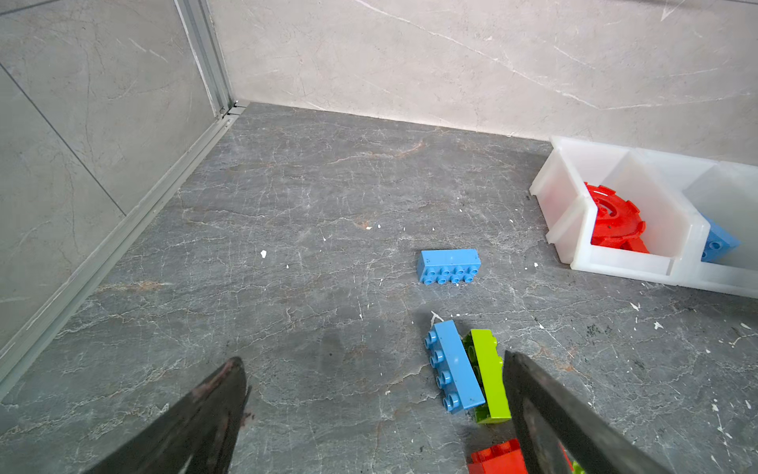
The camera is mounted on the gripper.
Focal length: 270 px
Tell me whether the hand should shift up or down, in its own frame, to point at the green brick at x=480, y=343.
Shift down.

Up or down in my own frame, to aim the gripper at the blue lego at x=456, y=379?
Shift down.

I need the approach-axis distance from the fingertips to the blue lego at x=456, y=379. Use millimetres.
About 77 mm, forward only.

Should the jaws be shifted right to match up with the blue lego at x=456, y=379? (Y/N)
Y.

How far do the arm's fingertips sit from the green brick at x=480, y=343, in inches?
6.8 in, roughly.

